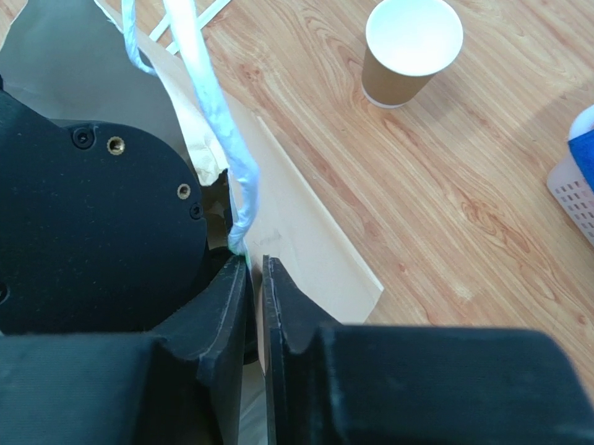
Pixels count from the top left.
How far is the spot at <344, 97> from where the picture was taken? 0.469 m
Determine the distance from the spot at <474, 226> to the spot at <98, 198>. 0.421 m
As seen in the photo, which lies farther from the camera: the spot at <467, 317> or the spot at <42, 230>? the spot at <467, 317>
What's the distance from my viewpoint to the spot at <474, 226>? 0.447 m
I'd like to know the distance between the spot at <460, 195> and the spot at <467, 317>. 0.129 m
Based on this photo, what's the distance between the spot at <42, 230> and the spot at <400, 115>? 0.434 m
